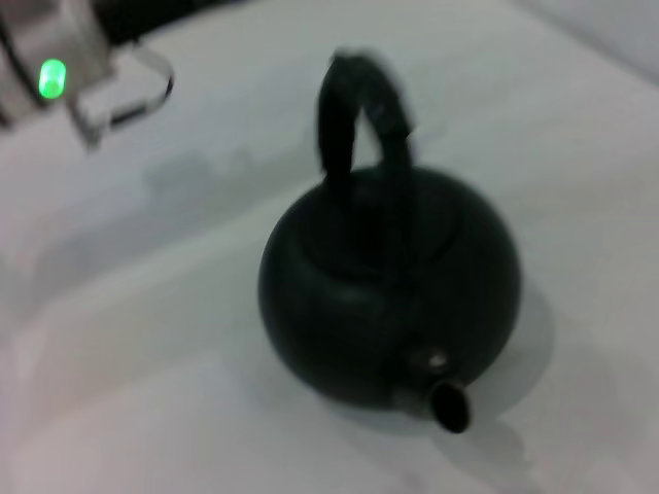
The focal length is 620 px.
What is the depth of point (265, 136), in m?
0.484
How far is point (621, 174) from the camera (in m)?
0.385
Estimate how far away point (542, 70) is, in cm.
47.8
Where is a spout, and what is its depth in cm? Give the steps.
Pixel: (443, 402)
Edge pixels: (449, 383), (449, 431)
Size in the image = 431 − 383 = 48 px
True size ≈ 1.8 cm
Depth = focal length × true size ÷ size in the image = 620 × 1.8 ÷ 48 = 23.2 cm
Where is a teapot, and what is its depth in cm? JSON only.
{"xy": [387, 308], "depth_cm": 25.2}
